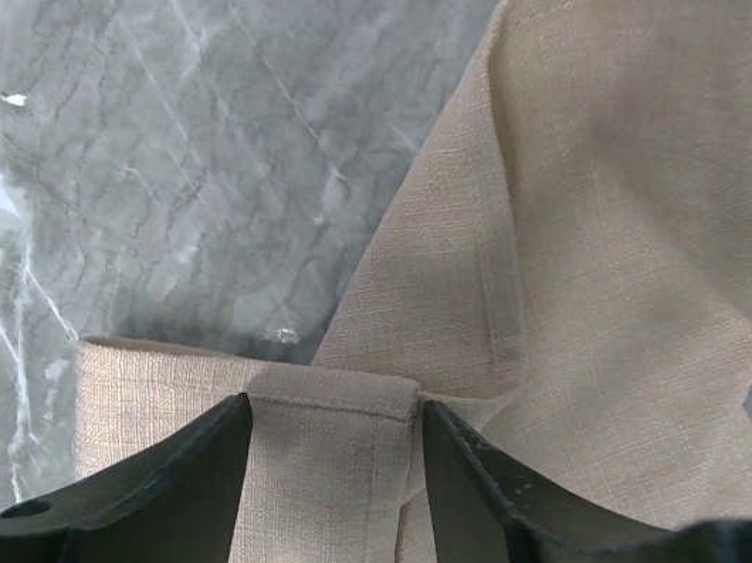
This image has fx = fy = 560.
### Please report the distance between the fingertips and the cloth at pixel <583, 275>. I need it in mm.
80

